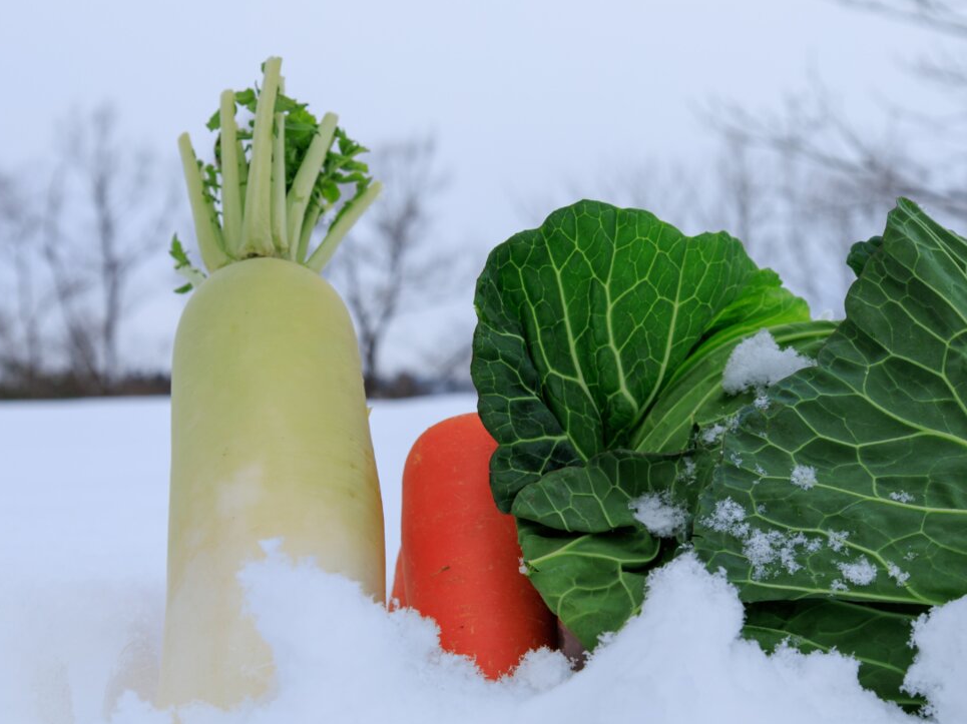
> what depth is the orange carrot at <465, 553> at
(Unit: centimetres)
approx. 48.2cm
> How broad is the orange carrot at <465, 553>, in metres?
approx. 0.048m
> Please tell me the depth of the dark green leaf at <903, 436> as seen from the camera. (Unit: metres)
approx. 0.399m
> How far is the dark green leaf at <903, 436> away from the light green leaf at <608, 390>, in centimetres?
approx. 11.6cm
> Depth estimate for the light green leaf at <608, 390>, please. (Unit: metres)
approx. 0.471m
